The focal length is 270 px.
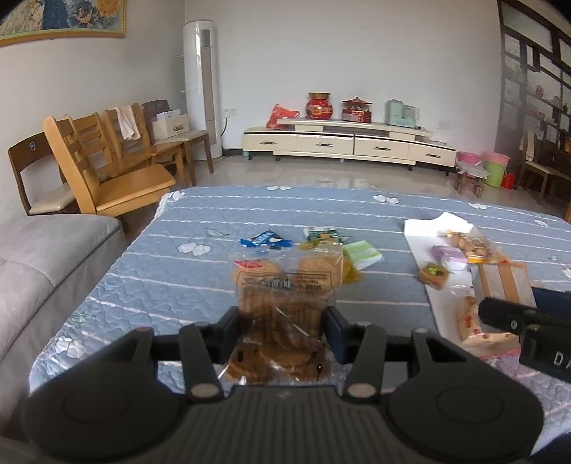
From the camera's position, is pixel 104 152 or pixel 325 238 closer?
pixel 325 238

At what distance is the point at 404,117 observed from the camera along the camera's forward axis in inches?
86.21

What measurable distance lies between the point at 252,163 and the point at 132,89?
138.7 cm

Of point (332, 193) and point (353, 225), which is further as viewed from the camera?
point (332, 193)

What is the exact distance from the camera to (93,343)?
0.852 ft

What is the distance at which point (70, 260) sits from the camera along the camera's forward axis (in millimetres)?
515

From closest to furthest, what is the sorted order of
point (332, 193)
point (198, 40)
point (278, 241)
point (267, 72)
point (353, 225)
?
point (278, 241) → point (353, 225) → point (332, 193) → point (198, 40) → point (267, 72)

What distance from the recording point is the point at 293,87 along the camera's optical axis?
227.8 cm

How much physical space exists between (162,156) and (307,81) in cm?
159.4

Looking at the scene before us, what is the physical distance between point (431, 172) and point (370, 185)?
94.9 centimetres

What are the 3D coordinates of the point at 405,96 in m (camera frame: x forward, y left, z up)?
(2.119, -1.195, 1.562)

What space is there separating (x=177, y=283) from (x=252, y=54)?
268.5cm

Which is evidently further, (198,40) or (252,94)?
(252,94)

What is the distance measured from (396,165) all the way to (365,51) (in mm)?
1227

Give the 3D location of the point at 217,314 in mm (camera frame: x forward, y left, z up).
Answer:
(312, 81, -73)

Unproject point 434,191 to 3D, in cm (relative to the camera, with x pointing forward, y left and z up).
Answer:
(198.8, -127.5, 53.4)

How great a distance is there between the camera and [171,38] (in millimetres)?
1788

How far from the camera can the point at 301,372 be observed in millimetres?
125

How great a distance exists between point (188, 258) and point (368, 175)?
2.144m

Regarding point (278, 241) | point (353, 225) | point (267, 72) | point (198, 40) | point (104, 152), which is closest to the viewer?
point (278, 241)

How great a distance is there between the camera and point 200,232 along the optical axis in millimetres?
478

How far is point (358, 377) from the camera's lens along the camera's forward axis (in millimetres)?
65

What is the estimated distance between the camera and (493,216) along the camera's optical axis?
53.1cm
